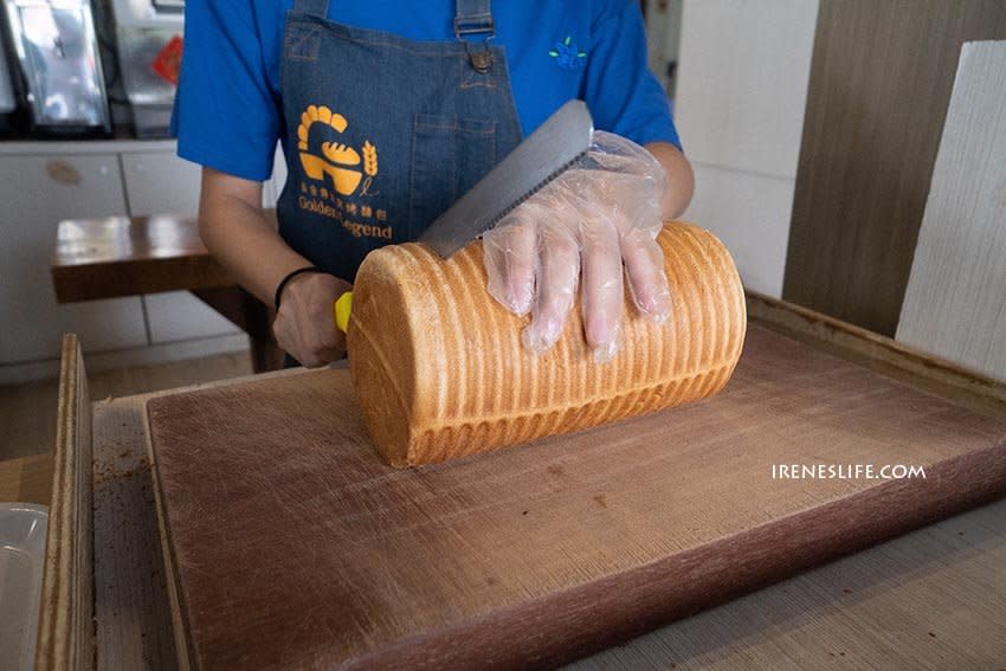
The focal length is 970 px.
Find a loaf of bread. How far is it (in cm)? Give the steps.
Location: (510, 389)
Edge pixels: (350, 368), (745, 326)
Apparent span = √((745 − 350)² + (368 − 326)²) = 397 px
True span ≈ 28.3 cm
Depth = focal length × true span ÷ apparent span = 970 × 28.3 ÷ 397 = 69.1 cm
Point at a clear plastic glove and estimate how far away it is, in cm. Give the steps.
Location: (584, 247)
Edge pixels: (524, 344), (645, 150)
Apparent span = √((645 − 524)² + (344 − 150)²) = 229 px
True span ≈ 16.1 cm
Depth = focal length × true span ÷ apparent span = 970 × 16.1 ÷ 229 = 68.2 cm
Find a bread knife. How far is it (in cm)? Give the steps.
Location: (504, 186)
Edge pixels: (336, 323), (589, 115)
Apparent span = √((589 − 336)² + (323 − 115)²) = 328 px
True span ≈ 20.6 cm
Depth = focal length × true span ÷ apparent span = 970 × 20.6 ÷ 328 = 60.9 cm
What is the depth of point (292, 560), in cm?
59.9
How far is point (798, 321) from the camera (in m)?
1.008
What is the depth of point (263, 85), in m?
0.920
